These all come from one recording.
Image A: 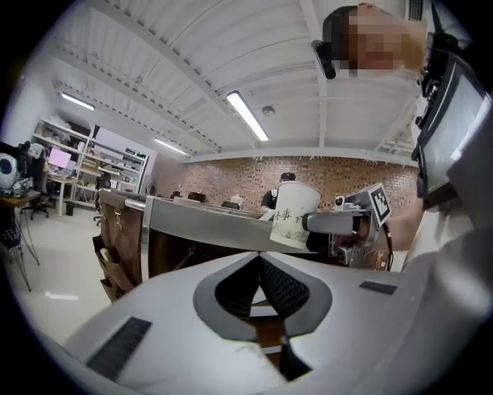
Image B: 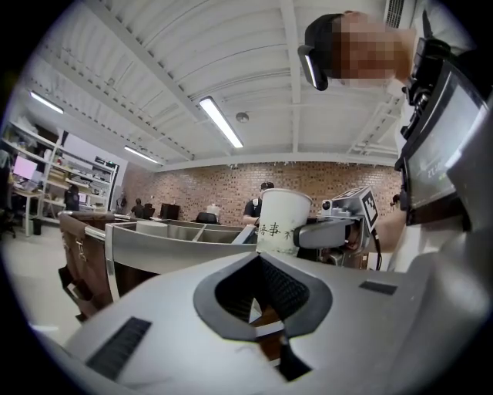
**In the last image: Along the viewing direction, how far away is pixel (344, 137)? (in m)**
Depth: 1.80 m.

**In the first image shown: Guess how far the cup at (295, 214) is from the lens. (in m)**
It's 0.15 m away.

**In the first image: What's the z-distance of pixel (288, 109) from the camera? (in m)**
Around 1.64 m.

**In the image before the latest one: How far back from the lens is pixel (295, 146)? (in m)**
2.40 m from the camera.

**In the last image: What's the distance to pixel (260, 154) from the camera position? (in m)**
Pixel (260, 154) sits about 2.59 m away.

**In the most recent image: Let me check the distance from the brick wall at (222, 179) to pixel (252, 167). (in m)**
That's roughly 0.75 m.

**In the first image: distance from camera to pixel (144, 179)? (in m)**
Approximately 3.94 m.

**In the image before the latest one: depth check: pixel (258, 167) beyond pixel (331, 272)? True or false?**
True

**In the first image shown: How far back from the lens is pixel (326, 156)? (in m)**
It's 2.07 m away.

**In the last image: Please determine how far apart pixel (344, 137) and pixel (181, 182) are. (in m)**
Close to 4.11 m.

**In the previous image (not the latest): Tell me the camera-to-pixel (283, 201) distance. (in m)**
Depth: 0.17 m.

